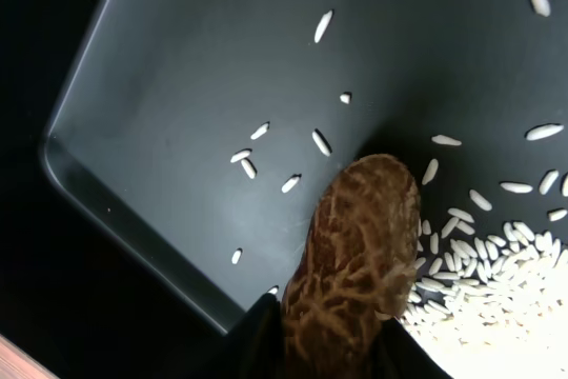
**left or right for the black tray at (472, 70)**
right

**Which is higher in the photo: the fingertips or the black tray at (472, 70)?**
the black tray at (472, 70)

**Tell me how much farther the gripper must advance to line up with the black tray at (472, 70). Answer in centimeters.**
0.6

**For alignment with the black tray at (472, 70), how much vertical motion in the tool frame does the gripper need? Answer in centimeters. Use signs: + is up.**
6.3

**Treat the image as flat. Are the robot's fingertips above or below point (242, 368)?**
above

